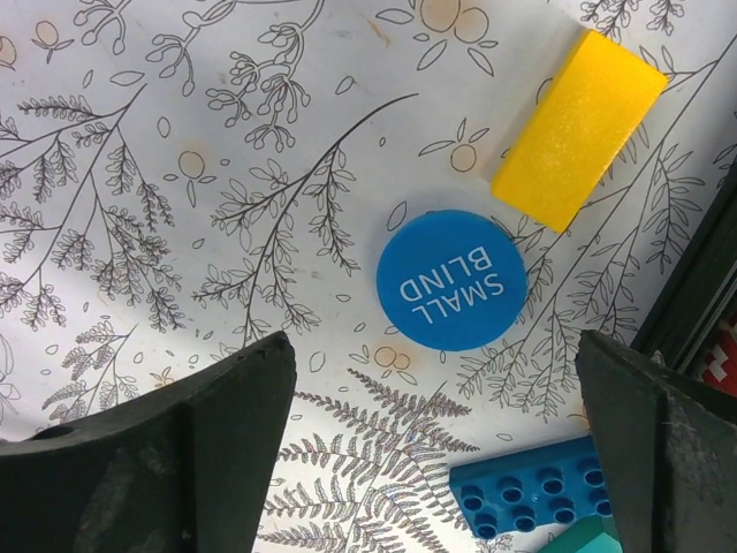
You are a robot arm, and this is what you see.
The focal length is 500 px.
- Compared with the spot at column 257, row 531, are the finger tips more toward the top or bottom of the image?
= top
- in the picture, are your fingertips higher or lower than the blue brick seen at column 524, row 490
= higher
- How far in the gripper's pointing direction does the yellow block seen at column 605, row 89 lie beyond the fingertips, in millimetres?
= 41
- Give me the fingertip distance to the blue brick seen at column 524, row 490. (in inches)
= 3.3
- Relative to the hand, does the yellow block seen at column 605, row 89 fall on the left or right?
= right
